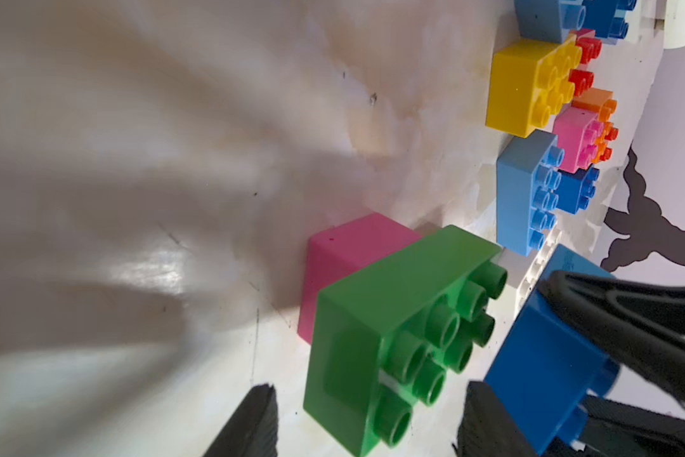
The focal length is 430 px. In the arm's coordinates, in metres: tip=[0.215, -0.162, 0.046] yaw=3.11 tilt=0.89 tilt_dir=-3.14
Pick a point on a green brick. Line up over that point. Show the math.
Green brick: at (384, 332)
Going straight down, the gripper lands at: (364, 410)
Gap right in the image ≈ 0.002 m
Gap up in the image ≈ 0.023 m
Image right, in the arm's axes = (cos(yaw), sin(yaw)) = (cos(3.11), sin(3.11)) = (-1.000, 0.032)
Image up, in the arm's axes = (-sin(yaw), cos(yaw)) = (-0.032, -1.000)
Move = gap right × image right + gap up × image up = 0.002 × (-1.000, 0.032) + 0.023 × (-0.032, -1.000) = (-0.003, -0.023) m
New position = tip + move = (0.215, -0.162) + (-0.003, -0.023) = (0.212, -0.185) m
Length of the move = √((-0.003)² + (-0.023)²) = 0.023 m
Lined up before the move (within 0.02 m)? 0.023 ≥ 0.02, so no
